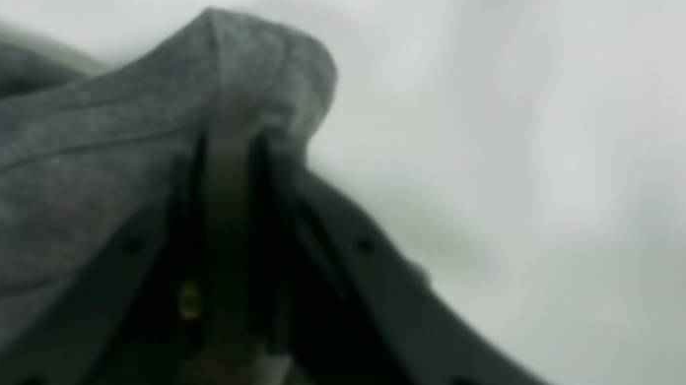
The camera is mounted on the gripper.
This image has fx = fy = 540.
Input: Tell me the distance from the viewpoint to the spot at (546, 92). (in millimeters) Answer in JSON.
Output: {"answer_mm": 175}
Input: What's the depth to the spot at (80, 47)? (in millimeters) Answer in JSON.
Output: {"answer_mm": 187}
Input: What's the distance between the spot at (546, 92) and the spot at (340, 161)? (in millimeters) Answer in JSON.
Output: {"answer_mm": 64}
Input: The spot at (608, 144) and the spot at (406, 358): which of them is farther from the lens? Answer in JSON.
Output: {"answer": "spot at (608, 144)"}
Input: Give an estimate of the distance between the spot at (608, 144) and the spot at (406, 358). (in millimeters) Answer in JSON.
Output: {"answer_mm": 133}
